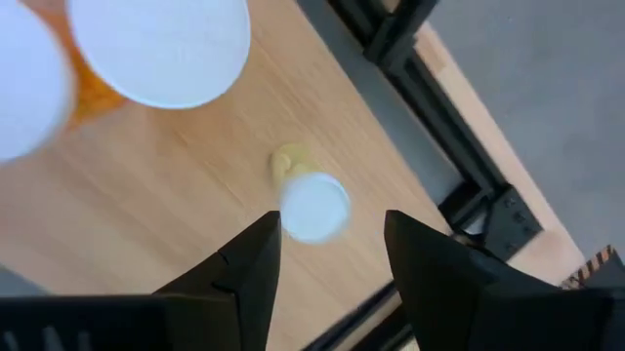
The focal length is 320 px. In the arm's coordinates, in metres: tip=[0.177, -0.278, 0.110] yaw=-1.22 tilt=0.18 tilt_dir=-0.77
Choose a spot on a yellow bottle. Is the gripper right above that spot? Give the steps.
Yellow bottle: pixel (312, 206)
Spot straight below the gripper: (334, 218)
Error right in the picture ~ -0.008 m
Error up in the picture ~ 0.006 m
Picture right, in the arm's axes = (cos(yaw), sin(yaw)) = (cos(-1.22), sin(-1.22)) = (0.344, -0.939)
Picture up, in the arm's axes = (-sin(yaw), cos(yaw)) = (0.939, 0.344)
Move = error right * picture right + error up * picture up = -0.008 * (0.344, -0.939) + 0.006 * (0.939, 0.344) = (0.003, 0.010) m
New position = tip + move = (0.177, -0.278) + (0.003, 0.010) = (0.180, -0.268) m
Distance to move = sqrt(0.003**2 + 0.010**2) = 0.010 m
Lined up (within 0.02 m)? 0.010 < 0.02, so yes
